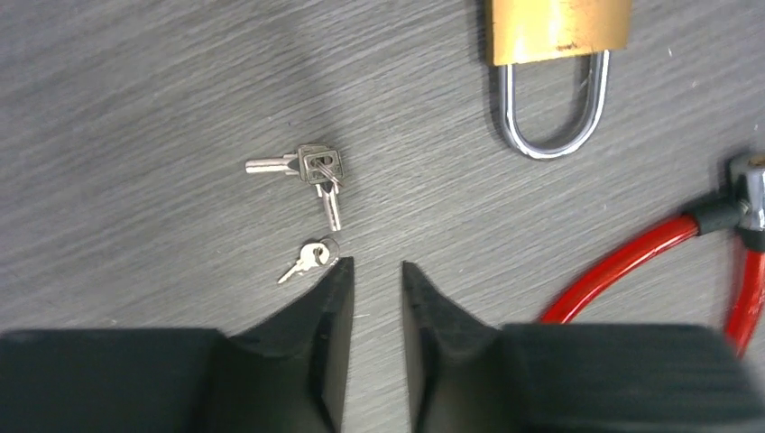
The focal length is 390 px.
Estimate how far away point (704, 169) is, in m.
0.23
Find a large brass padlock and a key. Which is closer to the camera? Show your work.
Large brass padlock: at (540, 29), depth ≈ 16.9 cm
Key: at (327, 188), depth ≈ 19.5 cm
Depths: 16.9 < 19.5
Answer: large brass padlock
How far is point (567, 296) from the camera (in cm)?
24.2
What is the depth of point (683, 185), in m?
0.23
